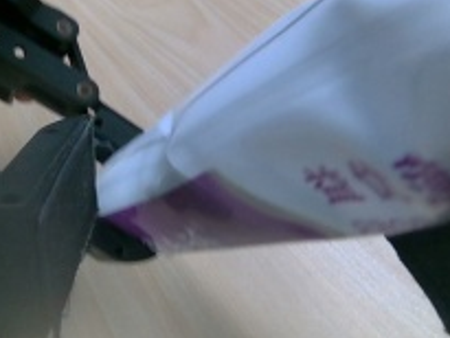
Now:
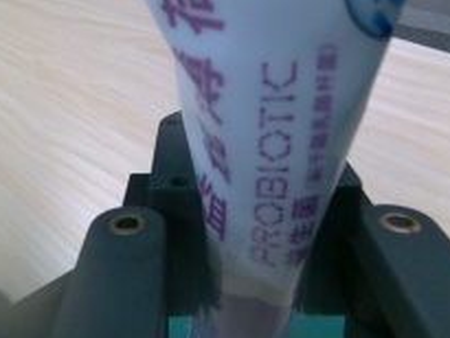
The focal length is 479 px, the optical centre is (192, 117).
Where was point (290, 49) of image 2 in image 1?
moved
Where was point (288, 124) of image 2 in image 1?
moved
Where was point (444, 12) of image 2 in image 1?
out of view
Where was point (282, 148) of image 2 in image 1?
moved
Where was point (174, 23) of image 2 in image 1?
moved
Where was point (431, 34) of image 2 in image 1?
out of view
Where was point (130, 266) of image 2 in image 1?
on the gripper
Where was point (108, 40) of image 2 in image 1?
out of view
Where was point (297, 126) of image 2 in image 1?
moved
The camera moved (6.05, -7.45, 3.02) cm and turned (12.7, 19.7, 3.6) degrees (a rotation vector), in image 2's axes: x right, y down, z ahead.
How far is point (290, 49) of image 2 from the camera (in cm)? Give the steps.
Match in image 1: it moved, so can't triangulate
Depth by eye ≈ 4.8 cm
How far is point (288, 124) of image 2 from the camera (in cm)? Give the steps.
Match in image 1: it moved, so can't triangulate
Depth by eye ≈ 5.4 cm
